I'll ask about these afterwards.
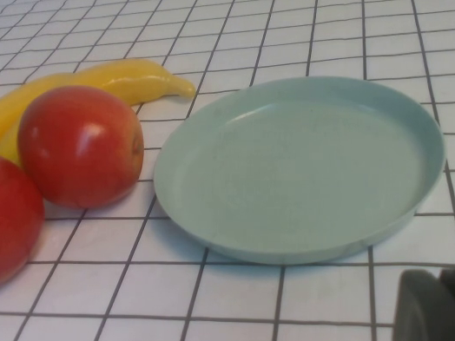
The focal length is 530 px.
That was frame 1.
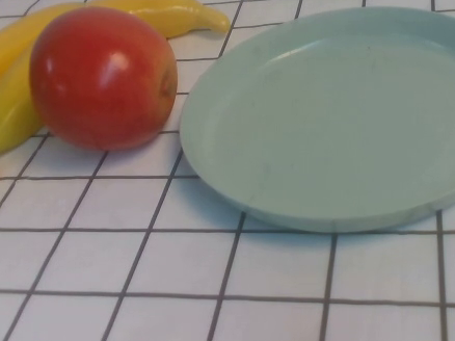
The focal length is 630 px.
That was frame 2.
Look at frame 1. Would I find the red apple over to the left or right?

Left.

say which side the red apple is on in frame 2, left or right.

Left.

